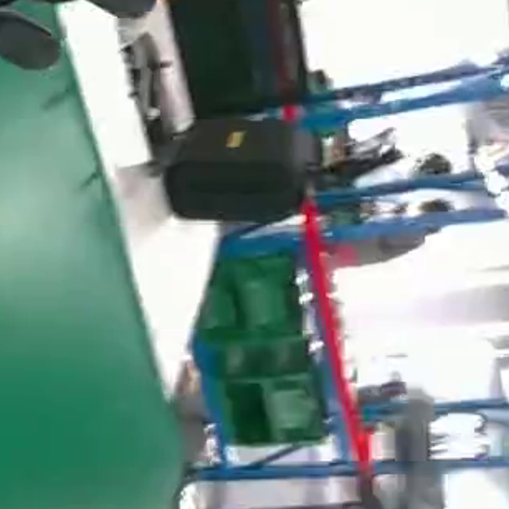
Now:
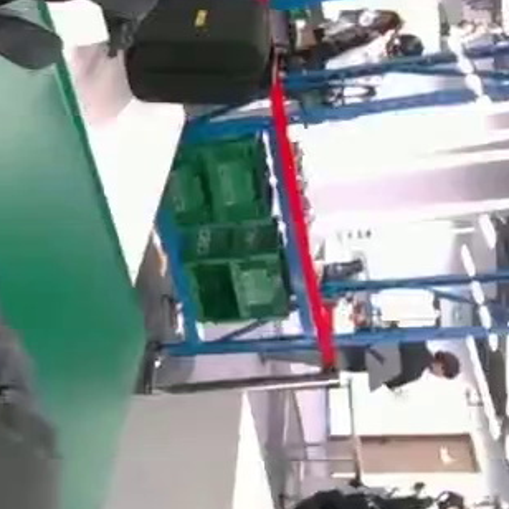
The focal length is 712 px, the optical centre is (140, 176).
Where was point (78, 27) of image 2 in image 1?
[119, 146]
